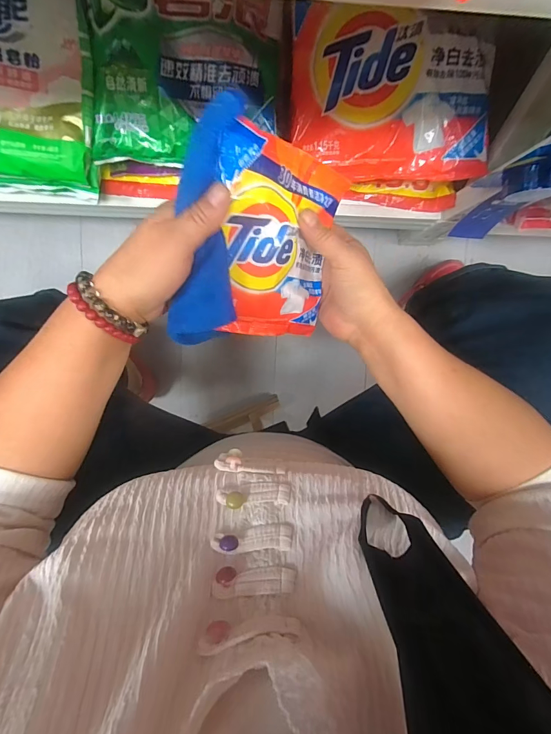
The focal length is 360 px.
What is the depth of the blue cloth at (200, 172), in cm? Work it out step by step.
Endpoints: (214, 97), (203, 342)
True size: about 18.7 cm
Size in the image = sqrt((214 - 203)^2 + (342 - 97)^2) = 245 px
Distance = focal length * true size / size in the image = 360 * 18.7 / 245 = 27.5 cm
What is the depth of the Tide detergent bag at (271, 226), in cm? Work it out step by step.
Endpoints: (290, 143), (243, 335)
True size: about 17.8 cm
Size in the image = sqrt((290 - 243)^2 + (335 - 143)^2) = 198 px
Distance = focal length * true size / size in the image = 360 * 17.8 / 198 = 32.4 cm
